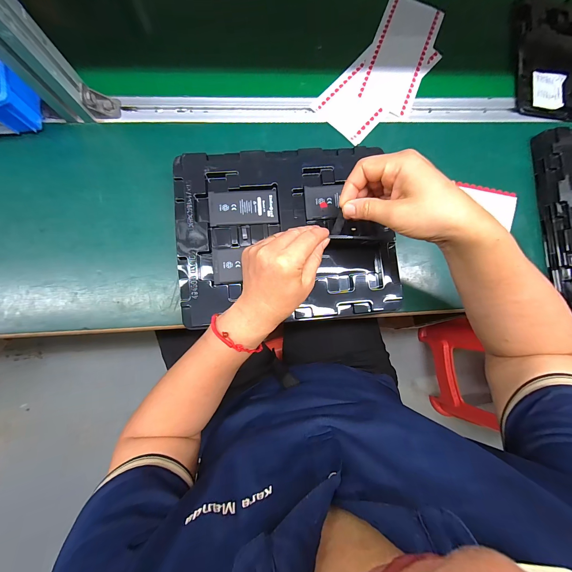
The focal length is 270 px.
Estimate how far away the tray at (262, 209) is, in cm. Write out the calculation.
Edges: (174, 233), (394, 233)
True size ≈ 28.0 cm
Size in pixels = 394 − 174 = 220 px
Distance from the camera = focal length × true size / size in pixels = 270 × 28.0 / 220 = 34.4 cm
